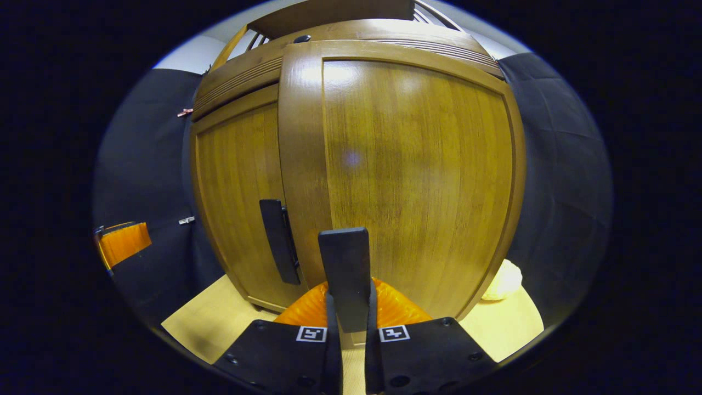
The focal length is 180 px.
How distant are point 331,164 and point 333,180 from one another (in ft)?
0.05

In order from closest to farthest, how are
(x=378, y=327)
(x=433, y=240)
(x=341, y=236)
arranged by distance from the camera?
1. (x=378, y=327)
2. (x=341, y=236)
3. (x=433, y=240)

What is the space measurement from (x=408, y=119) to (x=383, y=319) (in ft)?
0.53

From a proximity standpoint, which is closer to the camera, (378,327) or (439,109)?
(378,327)

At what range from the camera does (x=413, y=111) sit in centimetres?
12.0

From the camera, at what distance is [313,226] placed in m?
0.14

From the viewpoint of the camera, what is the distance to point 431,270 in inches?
6.31

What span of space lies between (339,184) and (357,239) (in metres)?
0.05

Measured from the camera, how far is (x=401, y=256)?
0.16 metres

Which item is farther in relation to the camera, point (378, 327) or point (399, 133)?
point (399, 133)

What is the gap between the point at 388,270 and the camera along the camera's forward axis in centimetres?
16.2

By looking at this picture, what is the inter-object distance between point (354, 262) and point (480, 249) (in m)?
0.14

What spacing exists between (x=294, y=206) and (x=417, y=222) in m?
0.11

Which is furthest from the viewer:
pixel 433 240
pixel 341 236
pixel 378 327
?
pixel 433 240

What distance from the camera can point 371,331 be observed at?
6.9cm

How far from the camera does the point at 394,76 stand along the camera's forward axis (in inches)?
4.28

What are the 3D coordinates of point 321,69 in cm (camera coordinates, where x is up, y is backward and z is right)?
(12.1, -10.2, -2.5)

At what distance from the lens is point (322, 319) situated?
0.08 metres

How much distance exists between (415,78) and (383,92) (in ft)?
0.12

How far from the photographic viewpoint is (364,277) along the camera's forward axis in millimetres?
113

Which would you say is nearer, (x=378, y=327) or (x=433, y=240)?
(x=378, y=327)

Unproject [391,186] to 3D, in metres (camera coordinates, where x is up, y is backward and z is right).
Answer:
(0.014, -0.141, 0.032)

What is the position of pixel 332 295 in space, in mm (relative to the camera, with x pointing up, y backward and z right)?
(-79, -112, -15)
